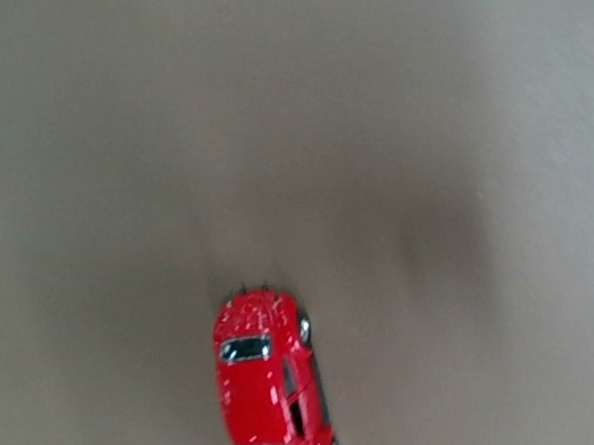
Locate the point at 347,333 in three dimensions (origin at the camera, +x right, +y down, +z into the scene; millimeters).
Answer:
(20, 44, 240)

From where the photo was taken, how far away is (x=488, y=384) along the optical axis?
0.228m

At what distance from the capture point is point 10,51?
26.3 cm

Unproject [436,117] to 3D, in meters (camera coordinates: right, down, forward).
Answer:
(0.050, -0.037, 0.218)

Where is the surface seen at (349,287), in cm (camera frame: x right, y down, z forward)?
(2.0, 2.5, 23.6)

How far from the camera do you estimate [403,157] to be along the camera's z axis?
0.223 meters

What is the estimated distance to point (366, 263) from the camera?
0.765 ft

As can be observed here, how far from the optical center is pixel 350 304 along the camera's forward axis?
0.237 m

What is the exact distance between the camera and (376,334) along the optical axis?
236 mm

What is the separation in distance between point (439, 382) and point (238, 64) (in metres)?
0.144

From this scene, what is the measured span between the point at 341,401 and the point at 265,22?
0.150 m

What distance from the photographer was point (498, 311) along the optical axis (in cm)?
22.2

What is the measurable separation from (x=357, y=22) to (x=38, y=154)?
14.5 centimetres

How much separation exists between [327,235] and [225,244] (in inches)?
1.68

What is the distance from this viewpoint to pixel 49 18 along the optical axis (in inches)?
10.03

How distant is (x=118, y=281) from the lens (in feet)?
0.881

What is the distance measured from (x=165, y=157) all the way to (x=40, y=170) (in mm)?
60

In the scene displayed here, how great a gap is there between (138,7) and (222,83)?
0.144 feet
